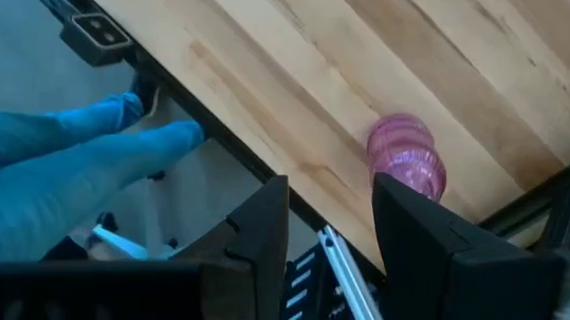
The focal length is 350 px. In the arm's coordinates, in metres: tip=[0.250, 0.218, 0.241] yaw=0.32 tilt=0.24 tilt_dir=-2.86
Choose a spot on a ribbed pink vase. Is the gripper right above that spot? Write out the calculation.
Ribbed pink vase: pixel (401, 150)
Going straight down, the gripper lands at: (369, 64)
Offset right in the image ≈ 0.033 m
Offset up in the image ≈ -0.057 m
Image right, in the arm's axes = (cos(yaw), sin(yaw)) = (cos(0.32), sin(0.32)) = (0.949, 0.315)
Image up, in the arm's axes = (-sin(yaw), cos(yaw)) = (-0.315, 0.949)
Move = offset right × image right + offset up × image up = 0.033 × (0.949, 0.315) + (-0.057) × (-0.315, 0.949) = (0.049, -0.044) m
New position = tip + move = (0.250, 0.218) + (0.049, -0.044) = (0.299, 0.174) m
Distance to move = √(0.049² + (-0.044)²) = 0.066 m
Lined up (within 0.02 m)? 0.066 ≥ 0.02, so no
